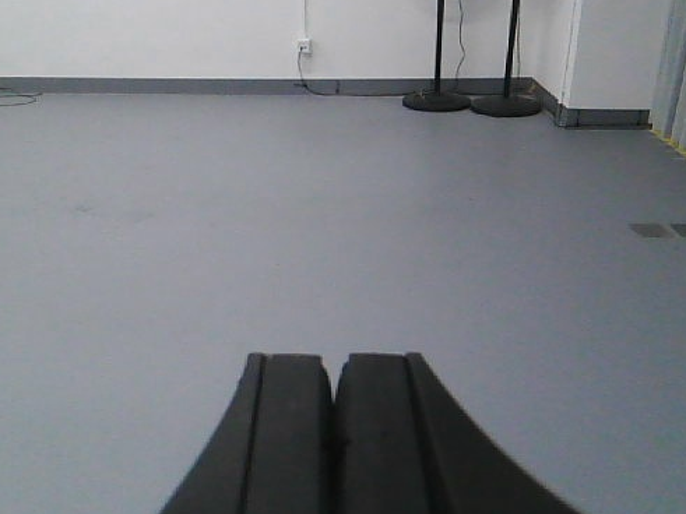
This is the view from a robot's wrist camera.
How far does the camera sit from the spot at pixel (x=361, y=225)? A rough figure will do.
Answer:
244 cm
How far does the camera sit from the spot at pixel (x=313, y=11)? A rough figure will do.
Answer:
404 cm
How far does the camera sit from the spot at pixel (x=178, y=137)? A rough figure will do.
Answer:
341 cm
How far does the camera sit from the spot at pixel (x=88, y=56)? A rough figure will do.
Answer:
423 cm
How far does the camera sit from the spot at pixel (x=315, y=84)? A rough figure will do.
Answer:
422 cm
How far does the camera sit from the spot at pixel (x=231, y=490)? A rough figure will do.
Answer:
10 cm
